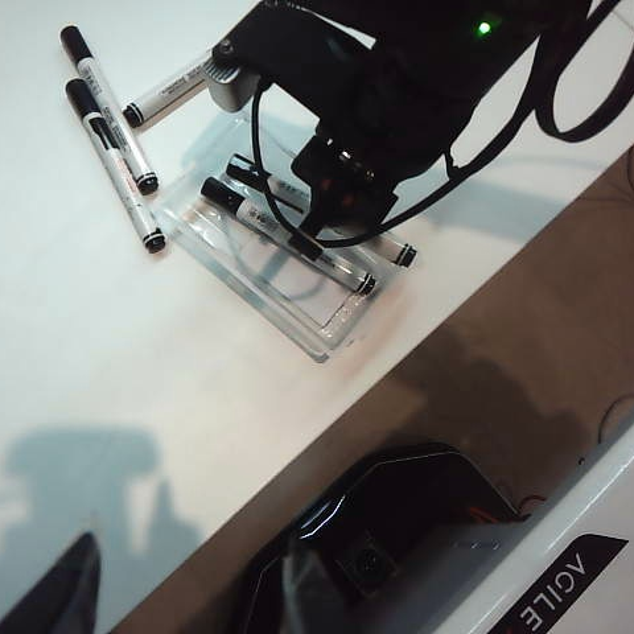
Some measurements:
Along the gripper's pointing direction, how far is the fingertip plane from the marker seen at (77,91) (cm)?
approximately 40.8 cm
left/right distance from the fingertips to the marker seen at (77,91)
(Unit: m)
left by 0.123 m
